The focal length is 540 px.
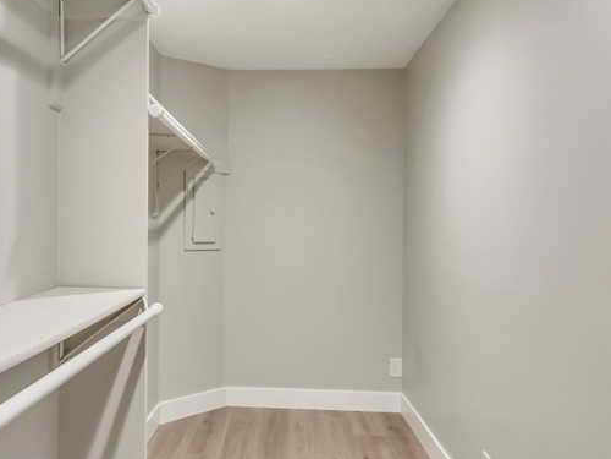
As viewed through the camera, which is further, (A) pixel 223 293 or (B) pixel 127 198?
(A) pixel 223 293

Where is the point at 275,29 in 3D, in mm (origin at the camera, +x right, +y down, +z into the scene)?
(-171, -1049, 2854)

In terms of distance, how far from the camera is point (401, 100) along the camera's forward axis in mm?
3702

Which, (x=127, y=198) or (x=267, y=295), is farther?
(x=267, y=295)

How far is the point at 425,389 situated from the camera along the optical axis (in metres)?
3.13

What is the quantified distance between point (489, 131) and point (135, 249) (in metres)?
1.39

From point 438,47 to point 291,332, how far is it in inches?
78.1

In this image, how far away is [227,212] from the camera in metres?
3.68

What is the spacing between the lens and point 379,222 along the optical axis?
371 cm

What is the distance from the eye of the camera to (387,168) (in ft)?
12.2

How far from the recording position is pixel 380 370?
374 cm

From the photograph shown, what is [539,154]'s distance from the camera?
68.6 inches

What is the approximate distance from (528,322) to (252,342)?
220 centimetres

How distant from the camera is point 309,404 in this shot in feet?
12.1

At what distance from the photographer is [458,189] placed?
2.52 meters

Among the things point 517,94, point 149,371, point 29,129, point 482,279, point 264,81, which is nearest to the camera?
point 29,129

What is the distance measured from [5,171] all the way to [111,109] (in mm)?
392

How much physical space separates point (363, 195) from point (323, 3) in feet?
4.84

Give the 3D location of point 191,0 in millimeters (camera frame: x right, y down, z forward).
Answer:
(-528, -1039, 2420)

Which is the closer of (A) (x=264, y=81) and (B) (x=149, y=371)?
(B) (x=149, y=371)

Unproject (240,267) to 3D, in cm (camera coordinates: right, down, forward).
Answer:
(-46, 26, 369)

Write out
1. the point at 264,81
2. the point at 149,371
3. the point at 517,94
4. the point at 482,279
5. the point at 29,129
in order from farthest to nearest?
the point at 264,81 > the point at 149,371 > the point at 482,279 > the point at 517,94 > the point at 29,129

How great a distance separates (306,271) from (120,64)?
7.69 feet
